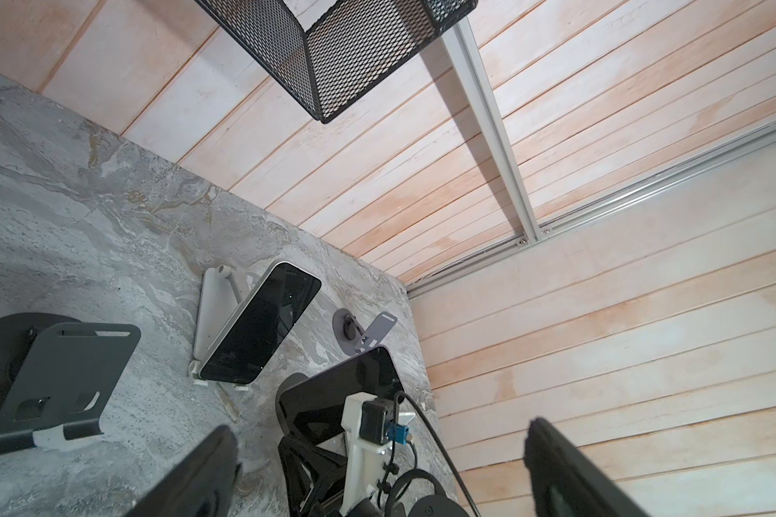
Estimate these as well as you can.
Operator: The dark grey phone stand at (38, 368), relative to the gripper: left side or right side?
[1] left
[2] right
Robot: 1
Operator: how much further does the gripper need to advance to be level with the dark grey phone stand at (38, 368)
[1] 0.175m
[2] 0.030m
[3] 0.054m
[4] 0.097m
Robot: 4
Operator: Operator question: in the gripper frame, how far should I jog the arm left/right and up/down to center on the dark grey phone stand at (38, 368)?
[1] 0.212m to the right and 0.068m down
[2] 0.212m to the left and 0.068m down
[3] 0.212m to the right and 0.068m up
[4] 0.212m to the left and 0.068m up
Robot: 2
